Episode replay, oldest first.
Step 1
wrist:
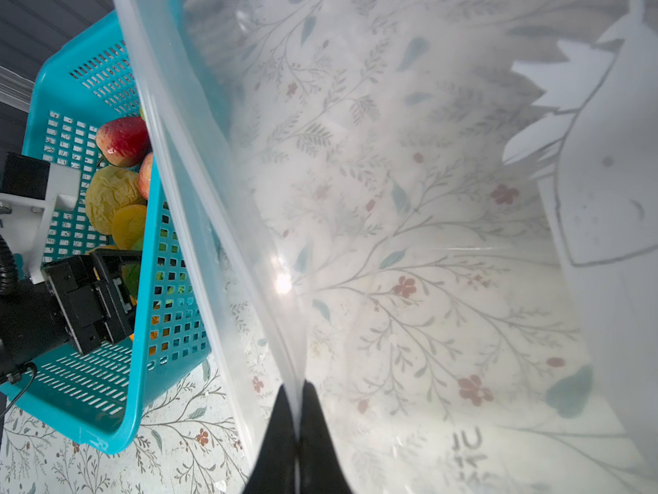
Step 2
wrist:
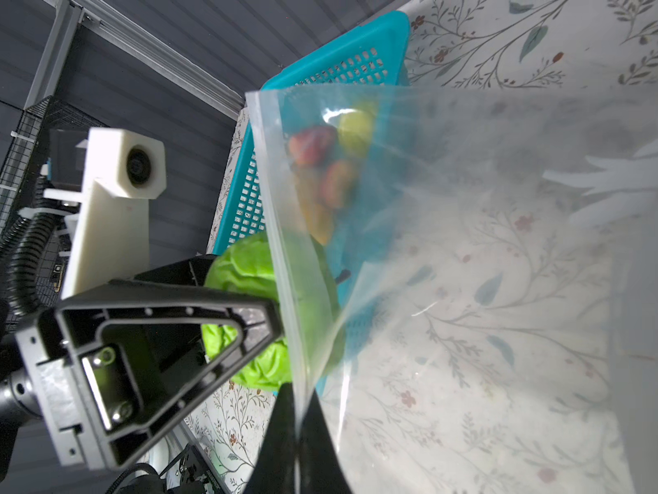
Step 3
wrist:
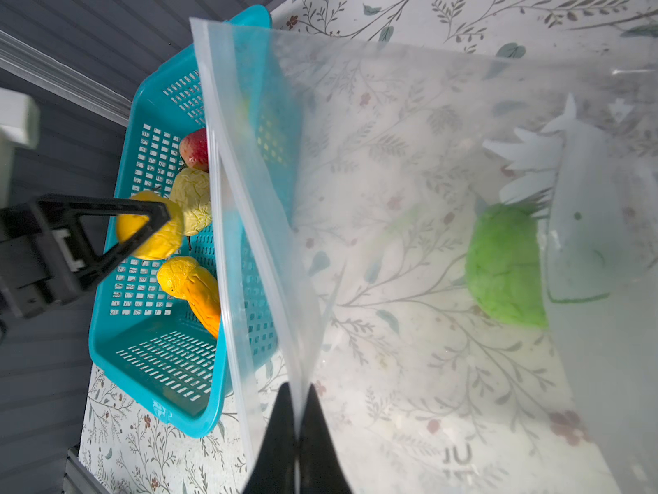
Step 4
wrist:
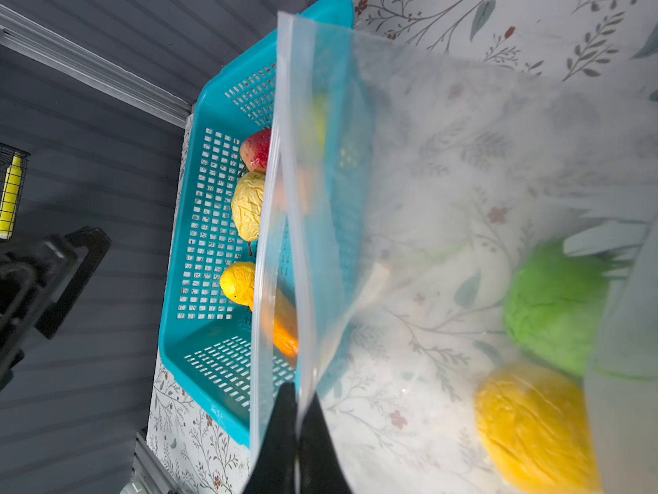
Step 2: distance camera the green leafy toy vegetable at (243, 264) 0.129 m
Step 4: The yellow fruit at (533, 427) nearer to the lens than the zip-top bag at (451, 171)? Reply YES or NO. YES
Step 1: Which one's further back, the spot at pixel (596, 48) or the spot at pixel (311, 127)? The spot at pixel (311, 127)
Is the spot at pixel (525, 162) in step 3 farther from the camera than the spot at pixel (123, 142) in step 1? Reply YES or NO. NO
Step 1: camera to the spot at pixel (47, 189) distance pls 0.198 m
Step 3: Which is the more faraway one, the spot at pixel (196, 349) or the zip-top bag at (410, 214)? The spot at pixel (196, 349)
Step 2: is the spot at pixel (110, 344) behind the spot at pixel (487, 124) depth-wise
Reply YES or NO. NO
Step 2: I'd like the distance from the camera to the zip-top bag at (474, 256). 0.272 m
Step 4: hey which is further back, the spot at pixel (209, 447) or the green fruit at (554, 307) The spot at pixel (209, 447)
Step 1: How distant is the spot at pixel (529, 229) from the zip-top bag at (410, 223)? 0.074 m
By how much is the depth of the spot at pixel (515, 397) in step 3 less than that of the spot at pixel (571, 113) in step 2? 0.045 m
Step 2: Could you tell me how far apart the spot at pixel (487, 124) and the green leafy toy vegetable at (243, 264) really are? 0.280 m
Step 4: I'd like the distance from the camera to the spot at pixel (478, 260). 0.234 m
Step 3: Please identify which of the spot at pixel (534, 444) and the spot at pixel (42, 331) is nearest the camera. The spot at pixel (534, 444)
